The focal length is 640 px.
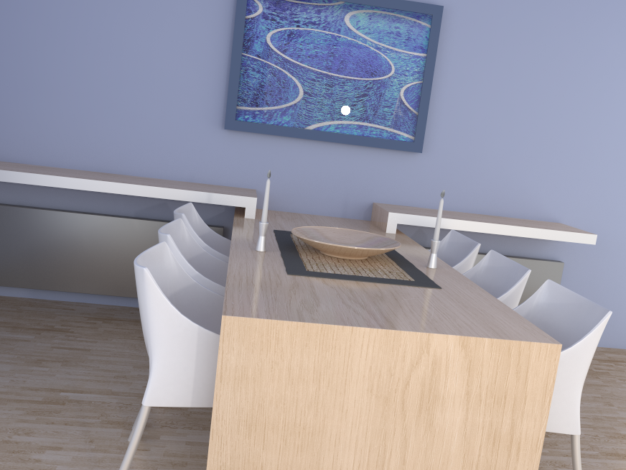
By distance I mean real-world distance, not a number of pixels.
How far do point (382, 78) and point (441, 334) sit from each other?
2.45 metres

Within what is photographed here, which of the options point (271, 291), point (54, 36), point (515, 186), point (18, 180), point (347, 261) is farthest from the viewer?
point (515, 186)

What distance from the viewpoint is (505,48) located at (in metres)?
4.06

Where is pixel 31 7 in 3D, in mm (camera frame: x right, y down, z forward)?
(-1647, -1331, 3730)

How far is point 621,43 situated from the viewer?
4.13 metres

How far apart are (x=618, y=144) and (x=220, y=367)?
3.50m

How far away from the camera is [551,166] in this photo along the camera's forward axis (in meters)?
4.22

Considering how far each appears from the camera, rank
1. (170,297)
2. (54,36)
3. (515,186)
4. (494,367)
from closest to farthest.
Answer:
(494,367)
(170,297)
(54,36)
(515,186)

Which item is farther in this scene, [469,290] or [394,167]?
[394,167]

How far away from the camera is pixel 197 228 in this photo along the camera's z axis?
3456 millimetres

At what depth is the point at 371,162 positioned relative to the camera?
161 inches

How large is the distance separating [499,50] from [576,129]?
2.45 ft

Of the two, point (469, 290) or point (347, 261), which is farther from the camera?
point (347, 261)

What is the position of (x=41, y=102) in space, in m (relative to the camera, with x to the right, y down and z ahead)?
(-1.63, -0.80, 3.82)

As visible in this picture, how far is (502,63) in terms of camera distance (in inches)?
160

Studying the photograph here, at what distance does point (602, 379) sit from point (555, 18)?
2264 mm

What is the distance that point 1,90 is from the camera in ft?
12.4

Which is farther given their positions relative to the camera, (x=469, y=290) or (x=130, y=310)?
(x=130, y=310)

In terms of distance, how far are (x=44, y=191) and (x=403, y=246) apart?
223 cm

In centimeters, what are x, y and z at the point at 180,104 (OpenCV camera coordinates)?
(-81, -80, 391)

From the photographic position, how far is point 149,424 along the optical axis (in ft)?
8.49

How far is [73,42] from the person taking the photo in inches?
149

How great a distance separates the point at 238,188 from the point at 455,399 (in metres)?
2.40
